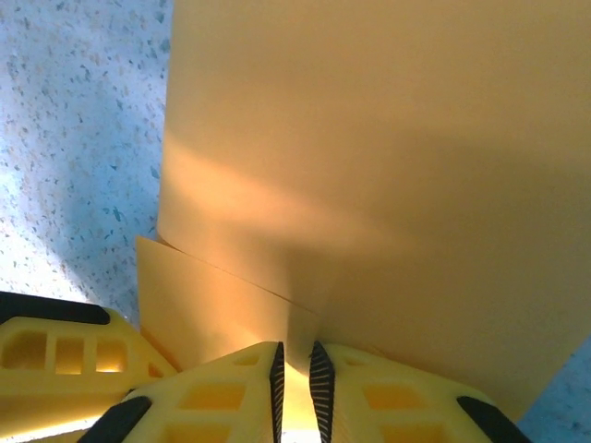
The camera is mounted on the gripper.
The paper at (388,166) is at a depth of 71 mm.
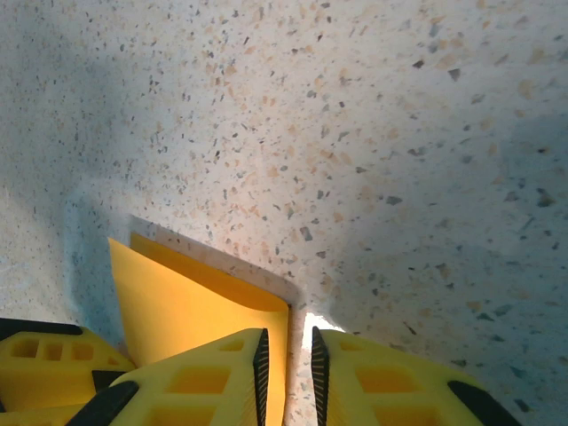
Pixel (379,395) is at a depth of 58 mm.
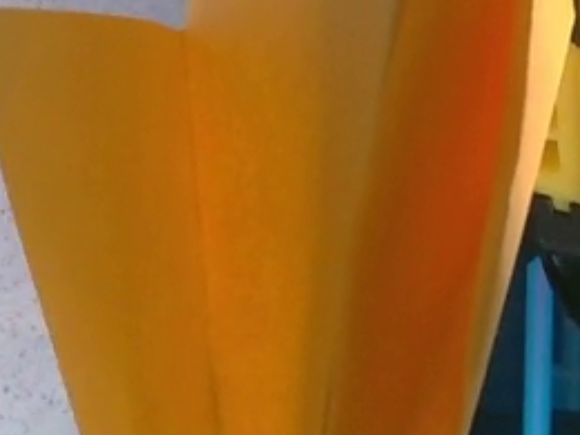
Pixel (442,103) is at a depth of 94 mm.
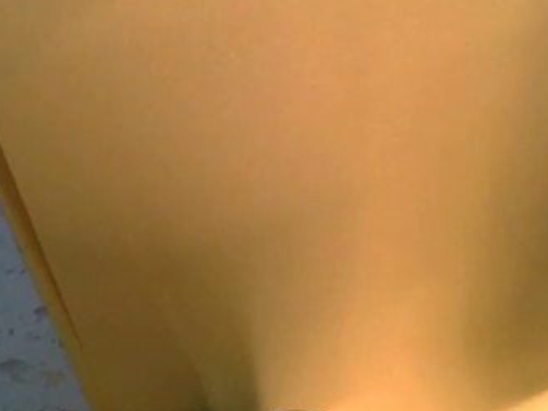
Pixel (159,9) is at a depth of 74 mm.
